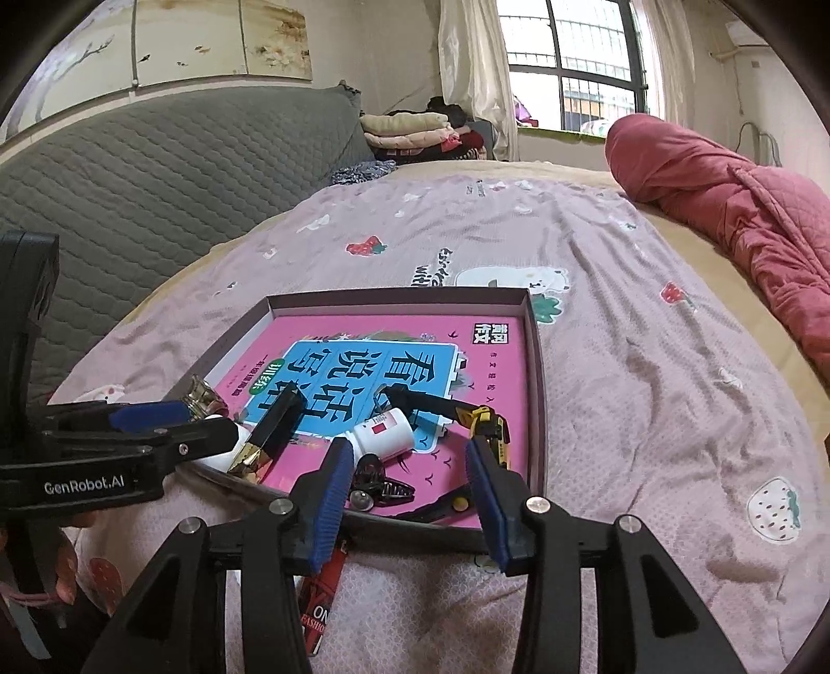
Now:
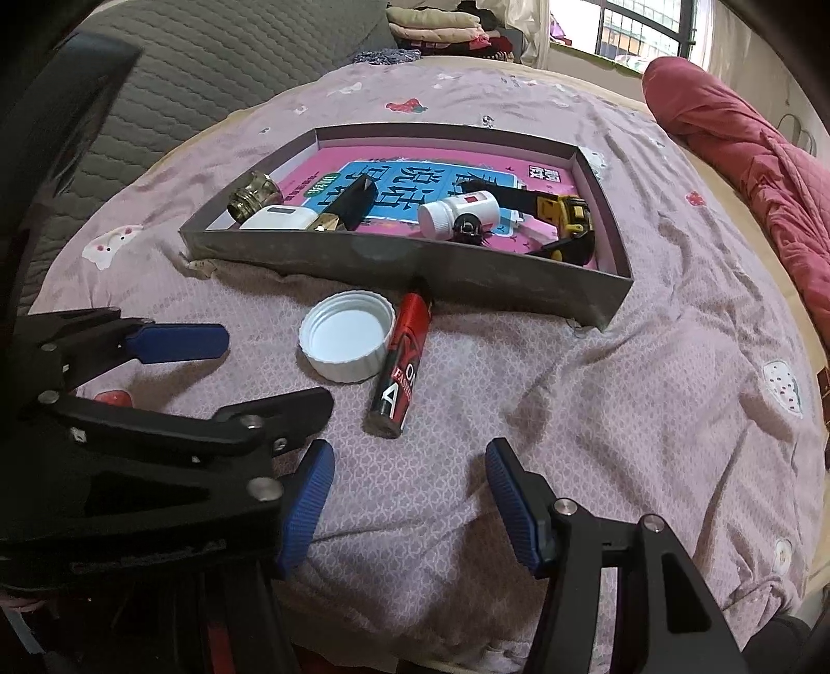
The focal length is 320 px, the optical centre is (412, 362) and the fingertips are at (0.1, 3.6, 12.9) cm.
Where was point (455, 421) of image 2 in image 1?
[360, 651]
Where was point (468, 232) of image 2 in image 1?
[367, 479]
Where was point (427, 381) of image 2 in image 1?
[340, 613]
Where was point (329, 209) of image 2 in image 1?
[254, 436]
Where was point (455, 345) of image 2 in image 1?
[368, 579]
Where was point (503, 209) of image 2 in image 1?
[427, 415]
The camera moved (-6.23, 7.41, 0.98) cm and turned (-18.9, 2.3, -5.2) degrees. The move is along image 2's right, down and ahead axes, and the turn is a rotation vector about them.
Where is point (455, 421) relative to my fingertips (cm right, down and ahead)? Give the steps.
In image 1: (360, 651)
Lens distortion: too large to triangulate
Estimated depth ≈ 14.1 cm
Right of the camera = (x - centre x) · depth / focal length = (455 - 412) · 14.1 / 320 = 1.9 cm
Down from the camera = (y - centre y) · depth / focal length = (421 - 362) · 14.1 / 320 = 2.6 cm
Offset = (right, down, depth) - fingertips = (1.9, 2.6, 14.1) - (0.1, 3.6, 12.9) = (1.8, -1.0, 1.2) cm
If I closed now, would that point be between the fingertips? maybe
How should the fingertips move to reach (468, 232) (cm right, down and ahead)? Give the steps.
In image 1: (367, 479)
Lens distortion: too large to triangulate
Estimated depth ≈ 15.8 cm
Right of the camera ≈ 3.0 cm
Down from the camera ≈ -7.0 cm
Offset = (right, down, depth) - fingertips = (3.0, -7.0, 15.8) - (0.1, 3.6, 12.9) = (2.9, -10.6, 2.9) cm
If I closed now, would that point be between the fingertips? no
